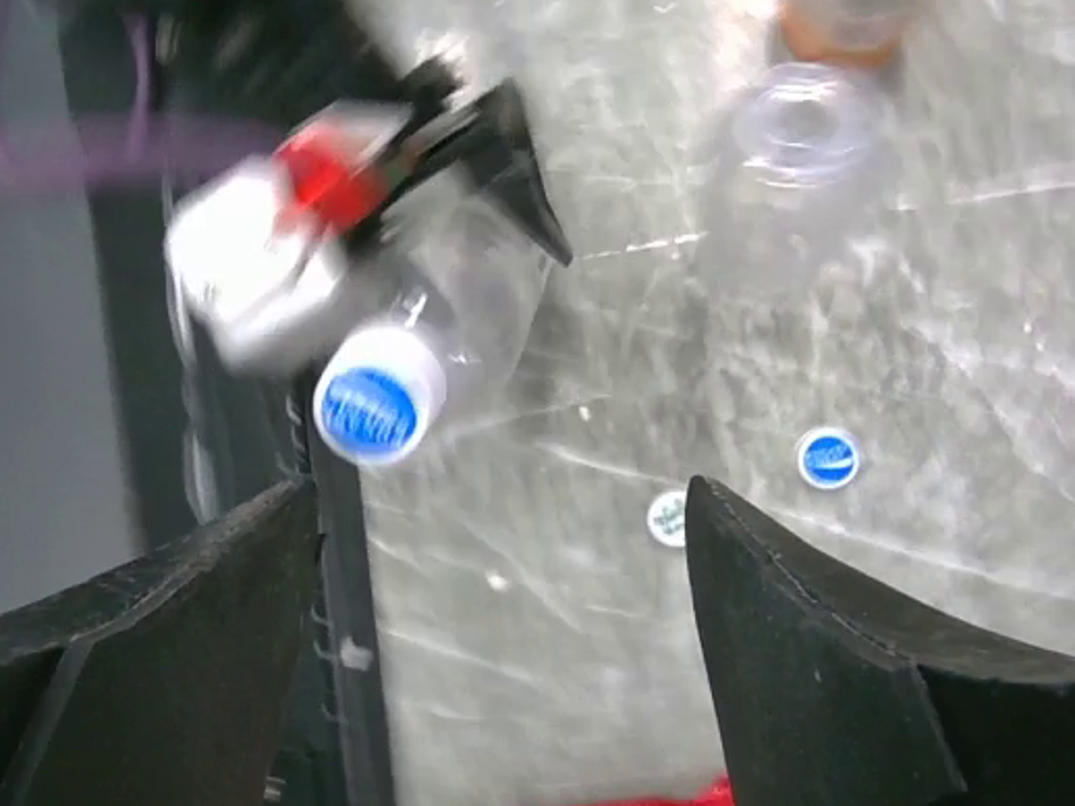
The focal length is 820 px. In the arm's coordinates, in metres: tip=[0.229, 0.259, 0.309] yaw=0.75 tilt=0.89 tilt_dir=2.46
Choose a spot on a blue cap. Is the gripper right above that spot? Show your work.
Blue cap: pixel (378, 401)
Spot straight below the gripper: (618, 432)
Offset right in the picture ≈ -0.040 m
Offset up in the picture ≈ 0.017 m
Picture right, in the arm's axes = (cos(yaw), sin(yaw)) = (cos(0.75), sin(0.75)) = (0.732, 0.682)
Picture up, in the arm's axes = (-sin(yaw), cos(yaw)) = (-0.682, 0.732)
Move = offset right * picture right + offset up * picture up = -0.040 * (0.732, 0.682) + 0.017 * (-0.682, 0.732) = (-0.041, -0.015) m
Goal = tip + move = (0.229, 0.259) + (-0.041, -0.015) = (0.188, 0.244) m
Length of the move = sqrt((-0.041)^2 + (-0.015)^2) = 0.044 m
Lined up (within 0.02 m)? 0.044 >= 0.02, so no
